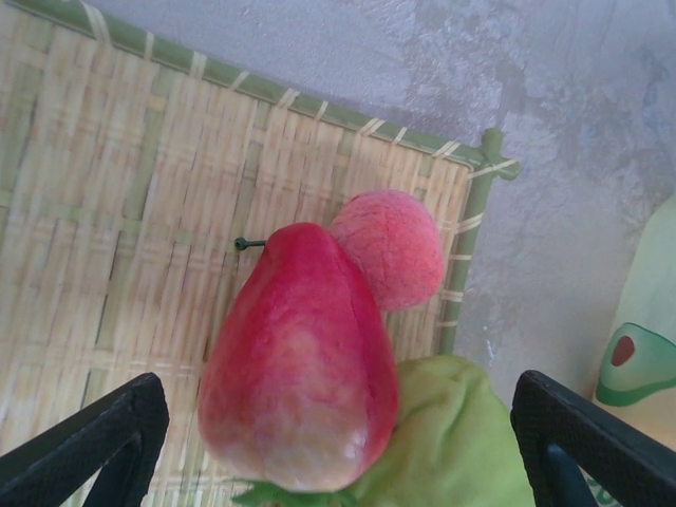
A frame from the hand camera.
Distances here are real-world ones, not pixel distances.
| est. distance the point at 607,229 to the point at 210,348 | 0.236 m. |
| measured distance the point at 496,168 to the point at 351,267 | 0.087 m. |
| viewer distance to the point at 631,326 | 0.209 m. |
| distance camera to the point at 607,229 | 0.245 m. |
